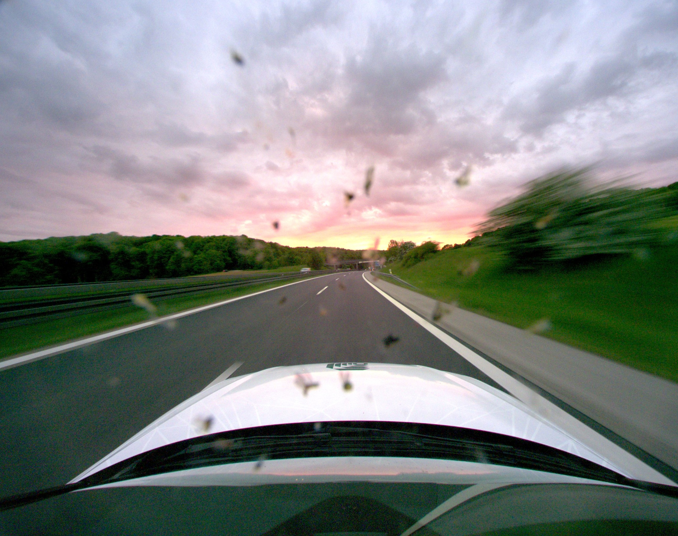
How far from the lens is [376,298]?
12551 millimetres

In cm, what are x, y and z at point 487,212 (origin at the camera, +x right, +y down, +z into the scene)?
(776, -287, 1369)

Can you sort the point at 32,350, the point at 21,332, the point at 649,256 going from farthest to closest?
the point at 649,256 > the point at 21,332 > the point at 32,350

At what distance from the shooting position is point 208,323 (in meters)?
7.19

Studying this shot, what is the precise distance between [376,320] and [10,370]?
6927 millimetres

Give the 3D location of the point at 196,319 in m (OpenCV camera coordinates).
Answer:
(-4.58, 1.62, 7.86)

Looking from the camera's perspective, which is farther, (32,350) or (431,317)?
(431,317)

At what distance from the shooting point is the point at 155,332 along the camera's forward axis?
626 cm

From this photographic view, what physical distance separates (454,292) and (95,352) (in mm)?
11638

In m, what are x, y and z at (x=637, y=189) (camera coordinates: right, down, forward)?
(11.56, -3.00, 10.00)

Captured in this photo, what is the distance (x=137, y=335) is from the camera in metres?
5.95

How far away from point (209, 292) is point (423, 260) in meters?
33.5

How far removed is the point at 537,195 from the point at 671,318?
335 inches

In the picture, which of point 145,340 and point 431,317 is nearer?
point 145,340

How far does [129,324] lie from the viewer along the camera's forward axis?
23.0 feet

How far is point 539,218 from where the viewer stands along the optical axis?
11.5m

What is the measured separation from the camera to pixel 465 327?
633 centimetres

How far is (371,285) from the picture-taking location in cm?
2163

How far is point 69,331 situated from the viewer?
5.81 m

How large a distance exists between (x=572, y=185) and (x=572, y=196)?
1.69 feet

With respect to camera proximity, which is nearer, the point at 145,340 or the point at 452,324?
the point at 145,340

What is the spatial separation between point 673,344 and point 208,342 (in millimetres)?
7966

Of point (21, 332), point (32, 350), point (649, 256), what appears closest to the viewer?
point (32, 350)
